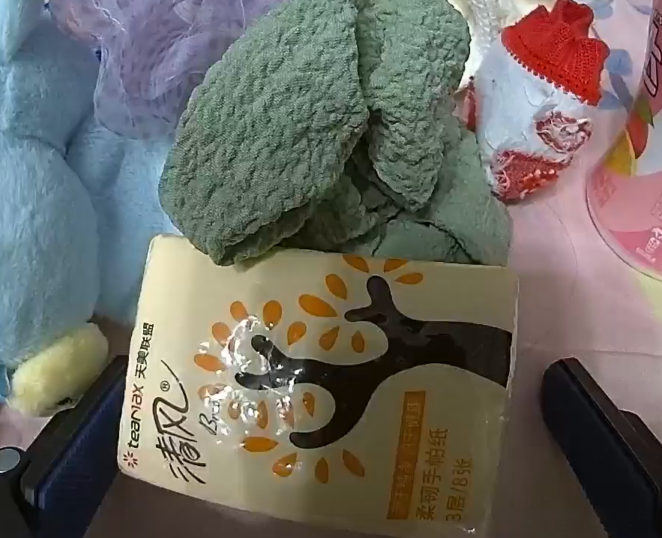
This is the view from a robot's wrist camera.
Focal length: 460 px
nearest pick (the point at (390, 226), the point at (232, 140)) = The point at (232, 140)
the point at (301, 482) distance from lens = 73 millimetres
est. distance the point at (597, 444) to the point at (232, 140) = 92 millimetres
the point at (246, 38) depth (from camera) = 75 millimetres
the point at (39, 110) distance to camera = 84 millimetres
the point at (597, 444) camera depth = 79 millimetres
